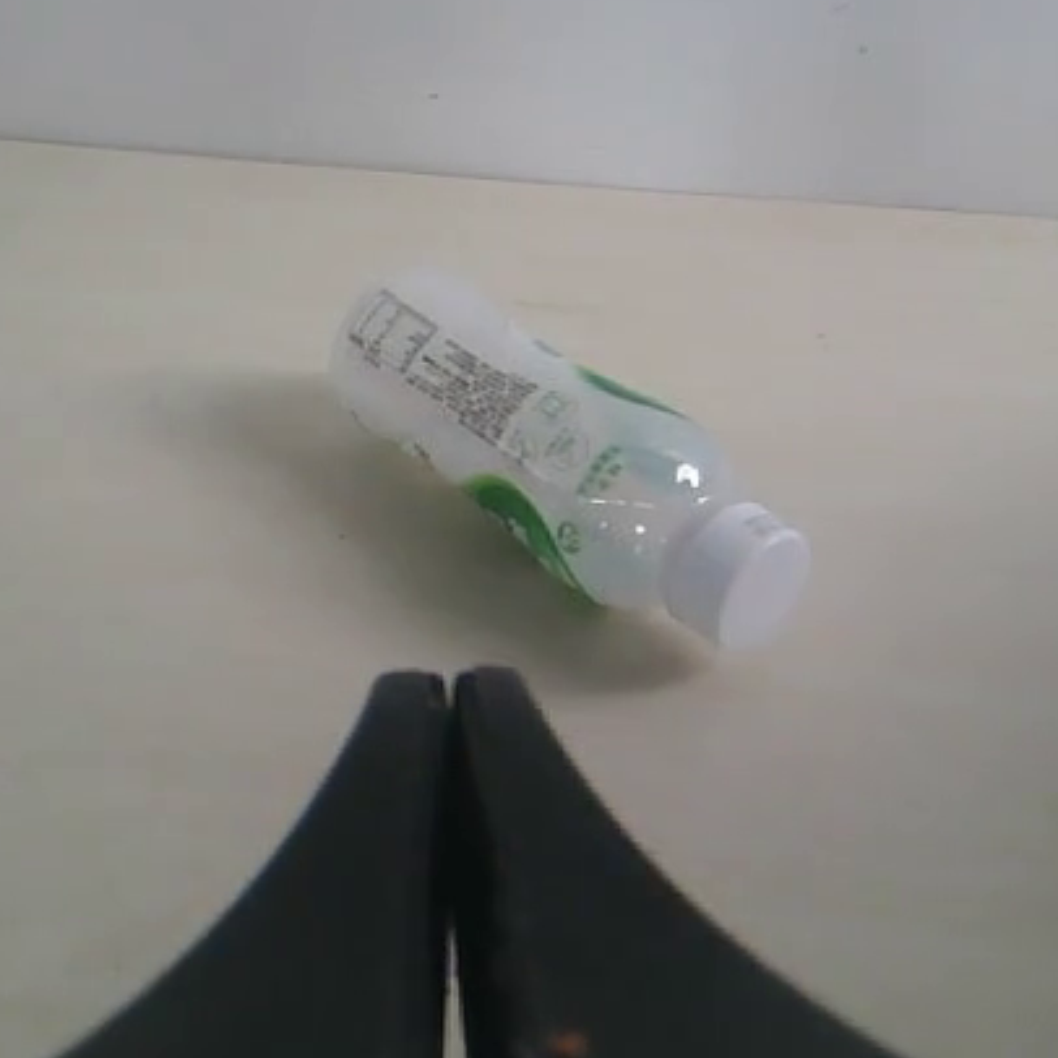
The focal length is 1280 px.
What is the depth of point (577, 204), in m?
0.68
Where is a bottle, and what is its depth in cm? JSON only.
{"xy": [603, 478], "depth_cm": 35.6}
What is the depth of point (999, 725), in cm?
38.0
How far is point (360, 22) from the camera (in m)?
0.67
